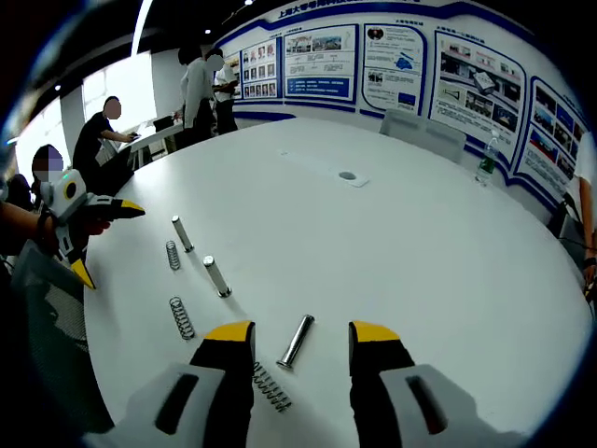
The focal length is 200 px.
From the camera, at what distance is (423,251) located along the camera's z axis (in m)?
0.259

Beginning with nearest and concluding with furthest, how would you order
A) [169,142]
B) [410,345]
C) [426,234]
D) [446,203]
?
[410,345] → [426,234] → [446,203] → [169,142]

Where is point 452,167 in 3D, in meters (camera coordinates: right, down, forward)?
(0.602, -0.254, 0.587)

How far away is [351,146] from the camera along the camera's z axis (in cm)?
62.5

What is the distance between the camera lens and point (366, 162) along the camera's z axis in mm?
511

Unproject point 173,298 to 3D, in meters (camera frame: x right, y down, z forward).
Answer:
(-0.158, 0.082, 0.195)

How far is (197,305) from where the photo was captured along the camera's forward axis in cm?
19.3

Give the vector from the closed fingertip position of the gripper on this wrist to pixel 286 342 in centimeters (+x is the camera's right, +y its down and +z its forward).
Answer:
(-1.9, 4.6, 4.4)

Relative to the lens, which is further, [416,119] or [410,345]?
[416,119]

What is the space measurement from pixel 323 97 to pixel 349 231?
7.775 feet

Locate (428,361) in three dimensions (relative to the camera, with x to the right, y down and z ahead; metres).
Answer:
(0.132, 0.136, 0.140)

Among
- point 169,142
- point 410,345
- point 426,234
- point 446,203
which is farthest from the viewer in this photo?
point 169,142

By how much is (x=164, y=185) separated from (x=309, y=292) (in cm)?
46.9

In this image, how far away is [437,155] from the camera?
0.683 metres

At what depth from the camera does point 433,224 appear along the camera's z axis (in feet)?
1.014

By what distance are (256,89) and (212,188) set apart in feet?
10.521

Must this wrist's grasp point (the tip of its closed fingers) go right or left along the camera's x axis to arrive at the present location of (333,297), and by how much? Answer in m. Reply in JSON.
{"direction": "right", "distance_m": 0.031}

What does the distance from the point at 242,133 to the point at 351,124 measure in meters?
1.638

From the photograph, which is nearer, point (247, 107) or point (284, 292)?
point (284, 292)

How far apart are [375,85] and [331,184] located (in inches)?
75.13

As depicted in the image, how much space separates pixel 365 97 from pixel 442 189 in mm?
1847

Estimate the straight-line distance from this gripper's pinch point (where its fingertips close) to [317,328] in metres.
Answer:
0.067

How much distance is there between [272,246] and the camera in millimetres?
266

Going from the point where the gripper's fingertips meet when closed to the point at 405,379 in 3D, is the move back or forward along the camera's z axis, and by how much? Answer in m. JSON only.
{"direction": "back", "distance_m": 0.077}

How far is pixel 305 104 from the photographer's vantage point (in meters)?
2.228

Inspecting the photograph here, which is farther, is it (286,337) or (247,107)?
(247,107)

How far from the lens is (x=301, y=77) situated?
1.979 m
